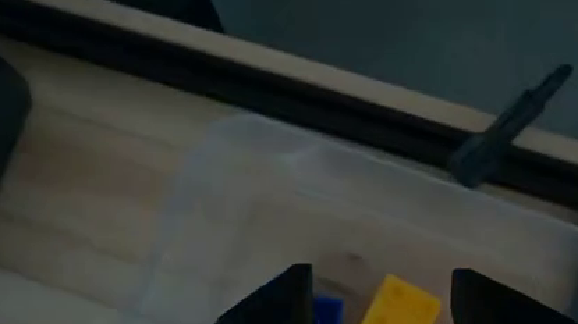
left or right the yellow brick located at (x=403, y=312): Right
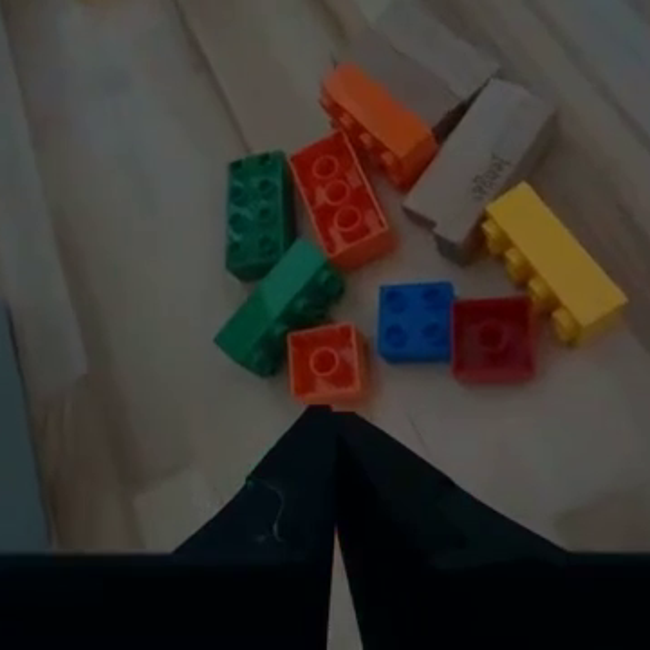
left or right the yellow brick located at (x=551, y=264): Right
